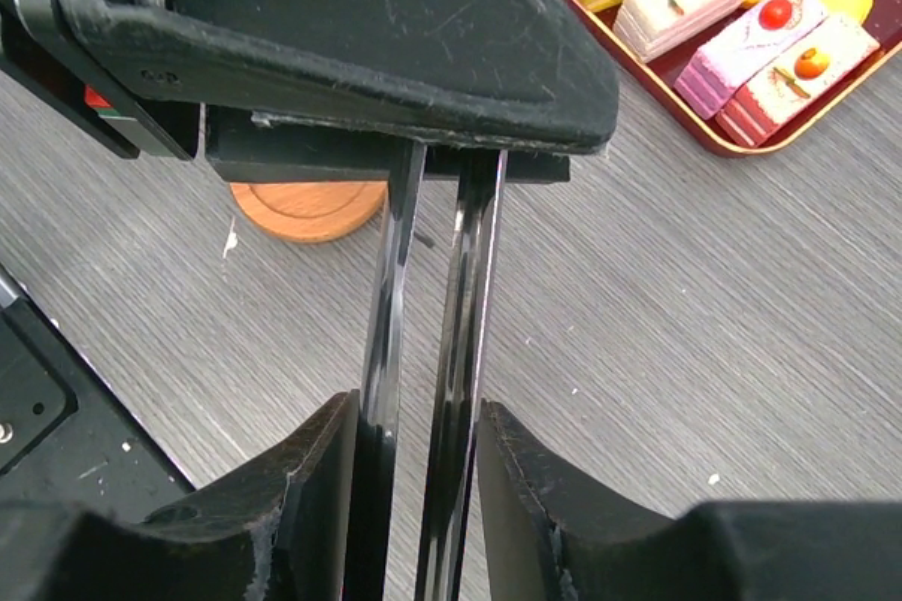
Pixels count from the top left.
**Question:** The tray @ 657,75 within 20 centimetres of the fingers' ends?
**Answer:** Nope

